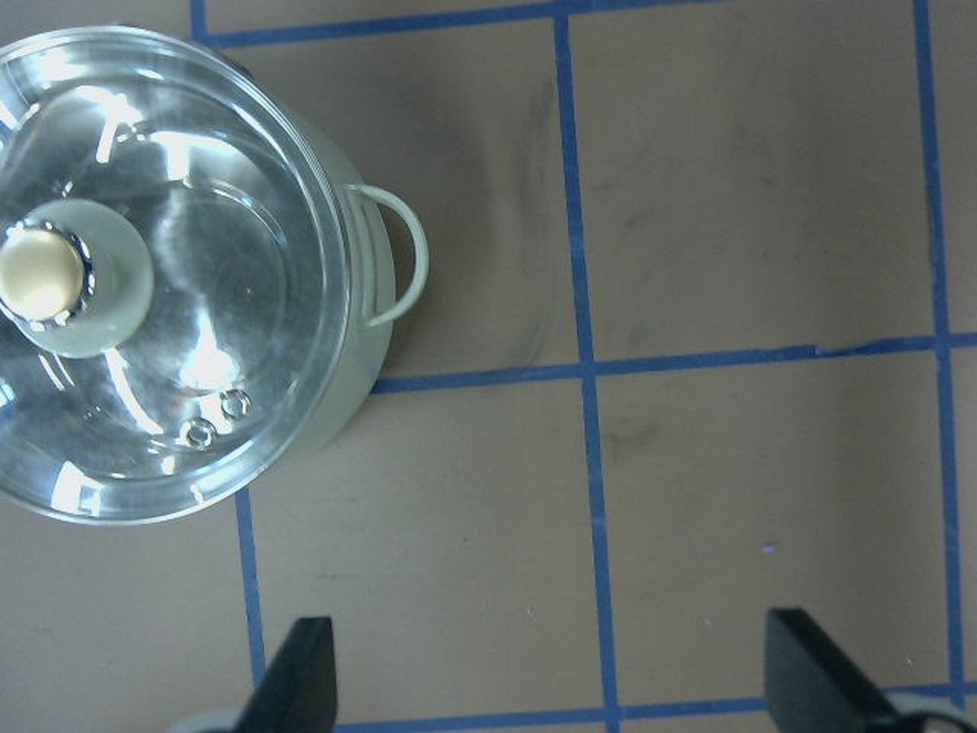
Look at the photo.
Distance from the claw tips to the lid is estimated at 0.30 metres.
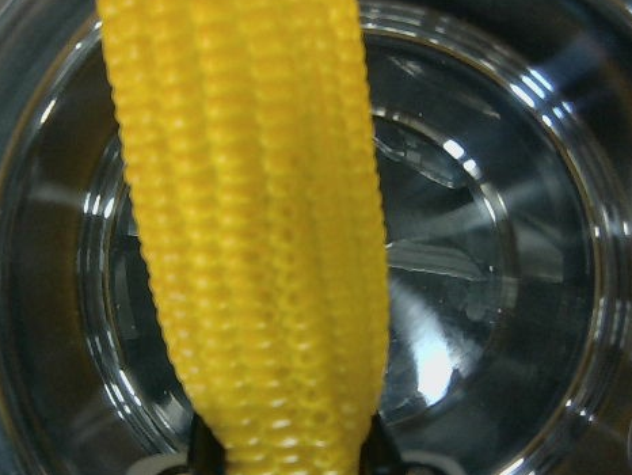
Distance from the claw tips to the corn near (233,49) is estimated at 0.10 metres.
